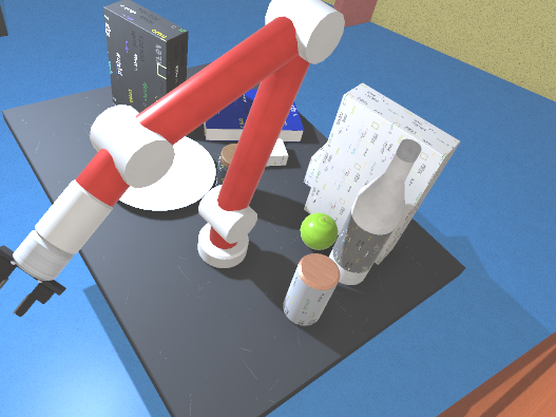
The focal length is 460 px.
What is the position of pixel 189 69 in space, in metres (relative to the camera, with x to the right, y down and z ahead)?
(-0.230, -0.361, 1.188)

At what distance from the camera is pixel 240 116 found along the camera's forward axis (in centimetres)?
104.0

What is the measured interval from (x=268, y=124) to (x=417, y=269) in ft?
1.466

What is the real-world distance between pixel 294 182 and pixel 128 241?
14.51 inches

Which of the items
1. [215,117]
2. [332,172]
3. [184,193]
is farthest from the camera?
[215,117]

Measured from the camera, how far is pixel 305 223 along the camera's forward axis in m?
0.845

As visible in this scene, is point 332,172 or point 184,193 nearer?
point 332,172

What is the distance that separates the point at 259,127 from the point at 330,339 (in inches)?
14.44

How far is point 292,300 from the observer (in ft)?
2.378

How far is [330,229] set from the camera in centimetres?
83.3

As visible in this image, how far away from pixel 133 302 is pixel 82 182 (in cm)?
28.8

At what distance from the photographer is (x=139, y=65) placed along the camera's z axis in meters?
0.916

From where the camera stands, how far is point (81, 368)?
4.459 ft

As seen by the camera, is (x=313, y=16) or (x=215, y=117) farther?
(x=215, y=117)

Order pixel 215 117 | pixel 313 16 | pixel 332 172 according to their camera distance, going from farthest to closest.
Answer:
pixel 215 117, pixel 332 172, pixel 313 16

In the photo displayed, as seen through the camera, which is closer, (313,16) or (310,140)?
(313,16)

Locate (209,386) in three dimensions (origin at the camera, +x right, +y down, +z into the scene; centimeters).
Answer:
(-10.0, 26.1, 66.6)

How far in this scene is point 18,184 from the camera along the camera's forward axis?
1.766 m

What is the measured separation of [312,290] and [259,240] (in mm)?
214

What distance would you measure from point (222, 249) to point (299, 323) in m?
0.180

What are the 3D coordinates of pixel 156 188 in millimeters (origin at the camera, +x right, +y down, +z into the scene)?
(-238, -39, 894)

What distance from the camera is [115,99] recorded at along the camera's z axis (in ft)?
3.370

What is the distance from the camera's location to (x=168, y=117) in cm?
51.9
